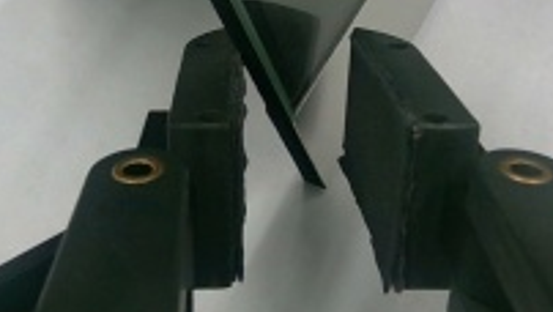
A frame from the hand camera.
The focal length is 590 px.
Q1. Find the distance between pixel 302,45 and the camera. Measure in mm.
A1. Approximately 92 millimetres.

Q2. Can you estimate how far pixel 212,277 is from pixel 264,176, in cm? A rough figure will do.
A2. 5 centimetres or so.

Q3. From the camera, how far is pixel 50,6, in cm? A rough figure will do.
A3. That's 15 centimetres.

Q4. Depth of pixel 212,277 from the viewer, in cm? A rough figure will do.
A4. It's 8 centimetres away.

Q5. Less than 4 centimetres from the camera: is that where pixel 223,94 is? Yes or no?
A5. No.

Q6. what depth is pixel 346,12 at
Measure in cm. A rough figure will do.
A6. It's roughly 10 centimetres from the lens.

